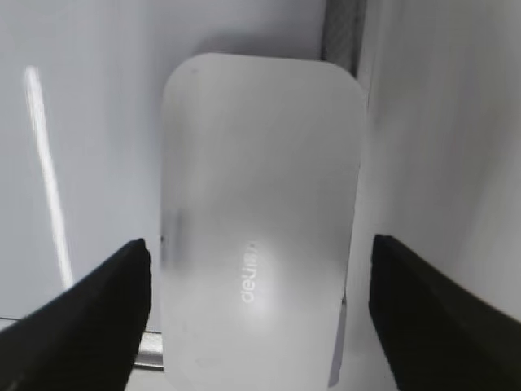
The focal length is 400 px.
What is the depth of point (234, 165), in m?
0.133
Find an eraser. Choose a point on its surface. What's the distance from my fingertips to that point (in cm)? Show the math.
Where the fingertips would meet: pixel (258, 264), depth ≈ 12.1 cm
Eraser: pixel (260, 221), depth ≈ 13.6 cm
Forward = object depth - fingertip depth = 13.6 - 12.1 = 1.5 cm
Right of the fingertips ≈ 0.1 cm
Down from the fingertips ≈ -1.2 cm
Total distance = sqrt(forward^2 + right^2 + down^2) = sqrt(1.5^2 + 0.1^2 + (-1.2)^2) = 1.9 cm
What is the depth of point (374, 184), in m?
0.166
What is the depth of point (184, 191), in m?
0.137
